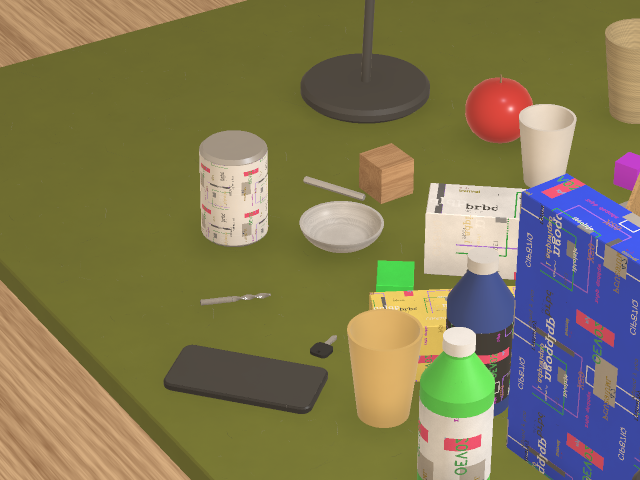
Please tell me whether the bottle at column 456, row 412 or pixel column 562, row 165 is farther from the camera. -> Pixel column 562, row 165
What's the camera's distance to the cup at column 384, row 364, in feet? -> About 7.1 ft
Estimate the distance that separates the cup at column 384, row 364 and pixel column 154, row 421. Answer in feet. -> About 0.8 ft
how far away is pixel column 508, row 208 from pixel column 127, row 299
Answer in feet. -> About 1.4 ft
